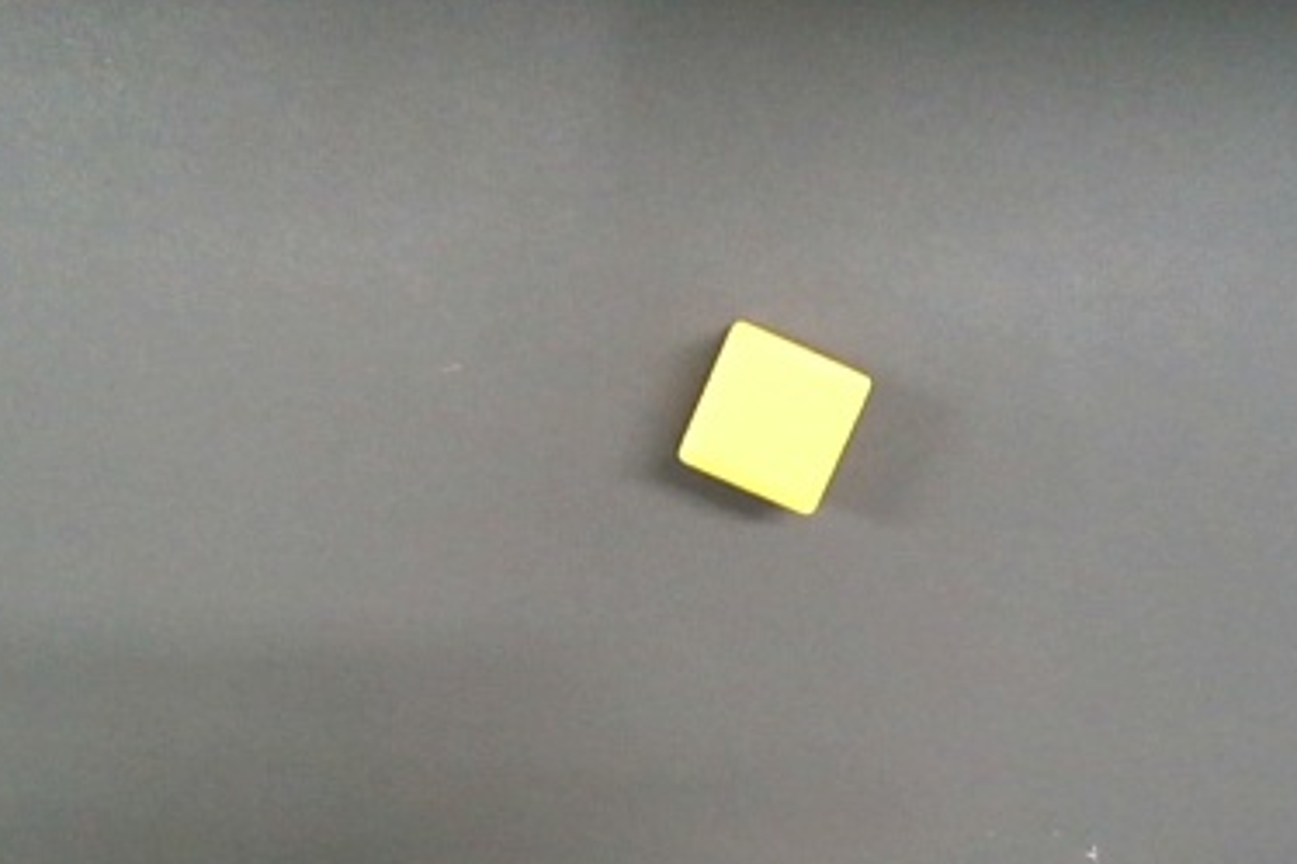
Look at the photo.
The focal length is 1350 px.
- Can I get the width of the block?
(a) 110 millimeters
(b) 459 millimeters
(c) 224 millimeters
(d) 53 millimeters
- (d)
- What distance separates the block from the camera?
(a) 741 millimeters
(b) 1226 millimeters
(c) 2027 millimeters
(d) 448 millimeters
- (d)
